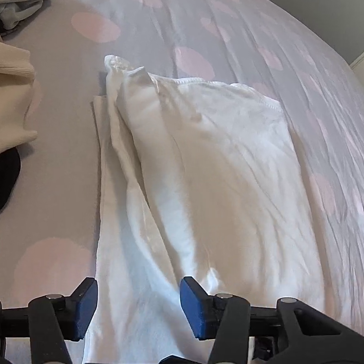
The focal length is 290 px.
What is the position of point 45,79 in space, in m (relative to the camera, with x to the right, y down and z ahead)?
(-0.136, -0.110, 0.267)

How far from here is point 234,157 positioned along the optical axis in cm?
33.4

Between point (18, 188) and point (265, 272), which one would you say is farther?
point (265, 272)

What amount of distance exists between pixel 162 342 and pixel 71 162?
16.3cm

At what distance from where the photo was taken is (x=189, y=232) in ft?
0.713

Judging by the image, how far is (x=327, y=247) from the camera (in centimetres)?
37.2

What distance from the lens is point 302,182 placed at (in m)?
0.387

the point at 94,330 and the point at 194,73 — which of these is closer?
the point at 94,330

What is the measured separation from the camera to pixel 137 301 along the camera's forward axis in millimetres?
199

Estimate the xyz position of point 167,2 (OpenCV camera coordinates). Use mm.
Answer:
(-16, -358, 503)

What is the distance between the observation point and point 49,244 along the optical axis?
0.193 metres

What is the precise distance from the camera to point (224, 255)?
258 millimetres

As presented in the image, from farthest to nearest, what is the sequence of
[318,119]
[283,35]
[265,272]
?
[283,35], [318,119], [265,272]

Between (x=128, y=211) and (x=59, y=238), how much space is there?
0.192 feet

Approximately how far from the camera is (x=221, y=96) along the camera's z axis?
1.256ft

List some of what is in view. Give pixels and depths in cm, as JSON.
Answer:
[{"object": "white t-shirt", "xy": [209, 172], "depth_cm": 30.2}, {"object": "dotted grey bedspread", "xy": [178, 22], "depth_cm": 46.8}]

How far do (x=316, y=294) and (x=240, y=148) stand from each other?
19.3 cm

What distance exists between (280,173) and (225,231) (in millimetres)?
139
